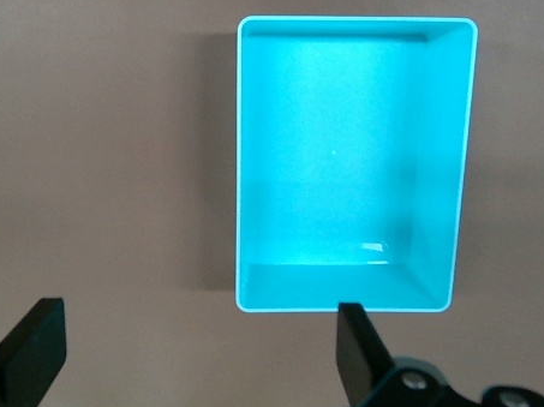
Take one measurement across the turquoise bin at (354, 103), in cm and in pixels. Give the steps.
Actual span ≈ 25.8 cm
Opposite edges: (238, 163), (463, 166)
Apparent span = √((463 − 238)² + (166 − 163)²) = 225 px
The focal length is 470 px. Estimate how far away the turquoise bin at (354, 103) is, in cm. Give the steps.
Depth = focal length × actual span / apparent span = 470 × 25.8 / 225 = 53.9 cm
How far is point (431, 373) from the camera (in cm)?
10.7
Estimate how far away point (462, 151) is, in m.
0.483
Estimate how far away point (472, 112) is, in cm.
57.7
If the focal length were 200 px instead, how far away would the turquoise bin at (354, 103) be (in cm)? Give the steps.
Depth = focal length × actual span / apparent span = 200 × 25.8 / 225 = 22.9 cm
